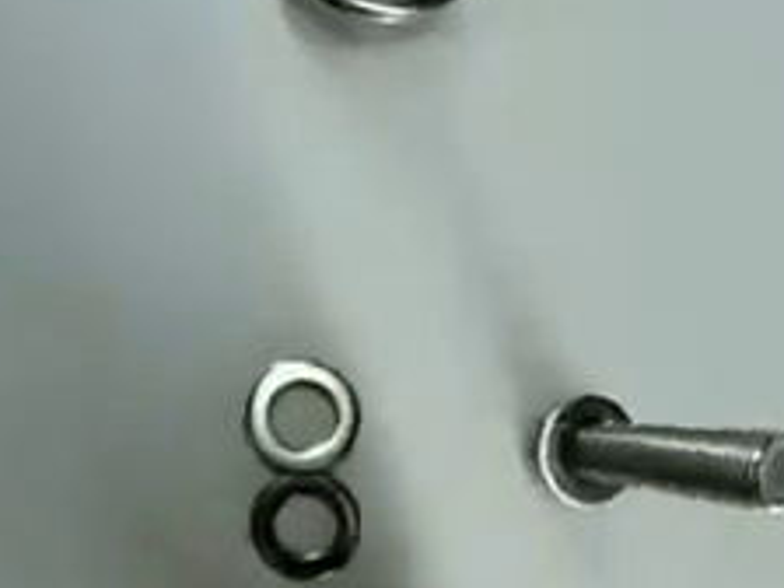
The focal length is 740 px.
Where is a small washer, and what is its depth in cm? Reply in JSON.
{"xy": [299, 372], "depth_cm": 12.8}
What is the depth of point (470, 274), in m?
0.134
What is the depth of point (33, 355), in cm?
12.8
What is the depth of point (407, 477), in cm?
12.9
